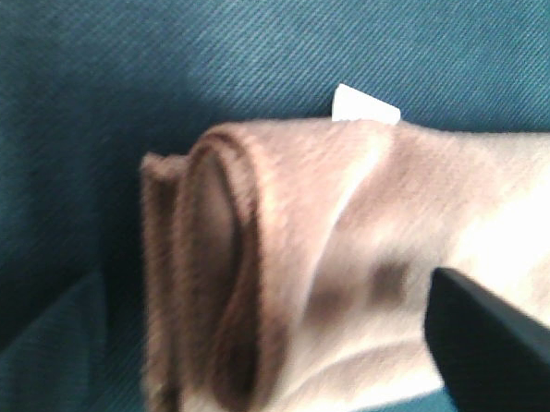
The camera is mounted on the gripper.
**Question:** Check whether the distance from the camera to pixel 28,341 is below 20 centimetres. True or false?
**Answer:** true

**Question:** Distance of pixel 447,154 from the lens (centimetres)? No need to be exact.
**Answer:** Estimated at 14 centimetres.

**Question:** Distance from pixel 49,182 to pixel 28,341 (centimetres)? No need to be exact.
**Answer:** 4 centimetres or so.

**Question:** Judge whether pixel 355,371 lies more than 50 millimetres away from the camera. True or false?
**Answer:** true

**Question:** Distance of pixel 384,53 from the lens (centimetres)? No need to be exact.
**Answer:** Roughly 15 centimetres.

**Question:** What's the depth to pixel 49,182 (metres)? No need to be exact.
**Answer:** I'd say 0.11 metres.

